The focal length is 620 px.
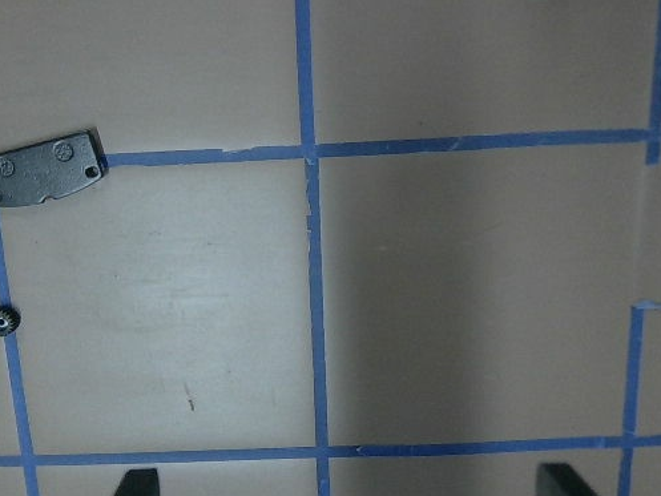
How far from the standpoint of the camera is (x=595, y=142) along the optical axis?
17.71 inches

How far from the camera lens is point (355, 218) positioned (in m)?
0.46

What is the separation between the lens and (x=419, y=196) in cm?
45.4

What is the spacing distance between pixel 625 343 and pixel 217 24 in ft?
1.26

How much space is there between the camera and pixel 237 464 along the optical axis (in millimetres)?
495

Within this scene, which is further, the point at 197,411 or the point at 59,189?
the point at 197,411

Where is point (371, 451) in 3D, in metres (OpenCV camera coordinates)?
(0.033, 0.163, 0.495)

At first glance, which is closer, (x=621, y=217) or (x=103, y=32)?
(x=103, y=32)

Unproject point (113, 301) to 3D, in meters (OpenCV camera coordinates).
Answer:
(-0.166, 0.041, 0.465)

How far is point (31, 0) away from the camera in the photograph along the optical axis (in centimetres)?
41.9

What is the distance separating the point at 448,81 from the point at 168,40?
0.20m

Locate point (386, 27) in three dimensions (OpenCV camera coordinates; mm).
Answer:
(38, -152, 430)

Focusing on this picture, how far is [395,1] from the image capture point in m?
0.43

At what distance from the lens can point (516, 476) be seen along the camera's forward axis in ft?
1.65

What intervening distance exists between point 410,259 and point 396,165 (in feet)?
0.23

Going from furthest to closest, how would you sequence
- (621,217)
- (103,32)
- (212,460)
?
(212,460)
(621,217)
(103,32)

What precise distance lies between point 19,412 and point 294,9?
37.7 cm

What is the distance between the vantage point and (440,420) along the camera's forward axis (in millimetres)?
491

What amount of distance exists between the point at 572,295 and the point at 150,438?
34.7cm

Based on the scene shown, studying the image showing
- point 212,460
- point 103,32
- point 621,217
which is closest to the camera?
point 103,32

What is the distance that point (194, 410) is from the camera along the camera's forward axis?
48.5 cm

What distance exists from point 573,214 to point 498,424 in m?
0.17

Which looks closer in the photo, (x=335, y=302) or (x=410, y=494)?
(x=335, y=302)
